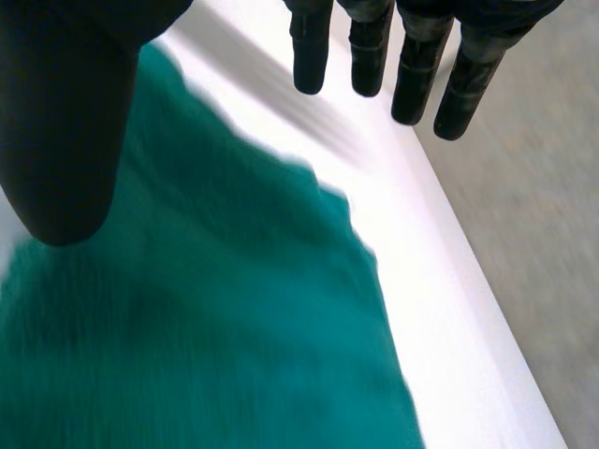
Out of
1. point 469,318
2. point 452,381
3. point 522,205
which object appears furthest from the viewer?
point 522,205

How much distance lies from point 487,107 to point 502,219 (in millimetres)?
235

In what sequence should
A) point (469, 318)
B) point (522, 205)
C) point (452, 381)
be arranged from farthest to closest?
point (522, 205), point (469, 318), point (452, 381)

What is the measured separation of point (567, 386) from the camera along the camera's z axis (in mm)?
495

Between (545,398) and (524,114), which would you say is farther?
(524,114)

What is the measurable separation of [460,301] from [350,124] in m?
0.28

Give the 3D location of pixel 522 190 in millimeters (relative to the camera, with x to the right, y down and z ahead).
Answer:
(380, -52, 614)

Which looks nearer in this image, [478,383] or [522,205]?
[478,383]

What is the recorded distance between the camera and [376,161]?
20.89 inches

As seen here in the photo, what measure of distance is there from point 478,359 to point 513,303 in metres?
0.20

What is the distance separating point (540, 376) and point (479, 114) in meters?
0.47

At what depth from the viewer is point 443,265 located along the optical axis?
1.639 feet

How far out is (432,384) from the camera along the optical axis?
328 millimetres

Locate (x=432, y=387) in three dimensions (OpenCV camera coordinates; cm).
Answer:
(12.2, 14.8, 32.6)

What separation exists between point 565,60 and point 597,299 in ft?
1.35

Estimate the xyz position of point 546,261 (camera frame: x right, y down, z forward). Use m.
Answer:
(0.382, 0.061, 0.558)

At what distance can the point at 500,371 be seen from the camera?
0.45 meters

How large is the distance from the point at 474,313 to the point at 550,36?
543 mm

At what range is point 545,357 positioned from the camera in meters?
0.52

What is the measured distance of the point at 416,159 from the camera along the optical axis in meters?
0.69

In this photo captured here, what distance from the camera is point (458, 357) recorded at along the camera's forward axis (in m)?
0.39

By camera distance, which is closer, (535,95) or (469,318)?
(469,318)

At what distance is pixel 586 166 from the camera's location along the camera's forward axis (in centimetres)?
56.1
